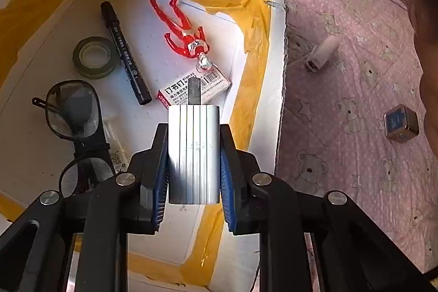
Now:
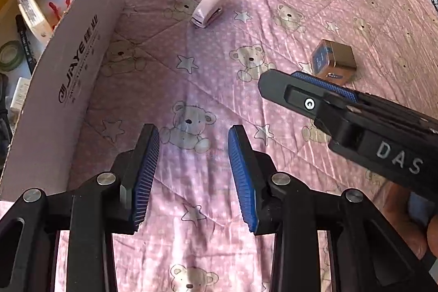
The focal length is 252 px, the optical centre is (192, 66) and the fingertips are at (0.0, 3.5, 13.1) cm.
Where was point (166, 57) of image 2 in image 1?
[289, 99]
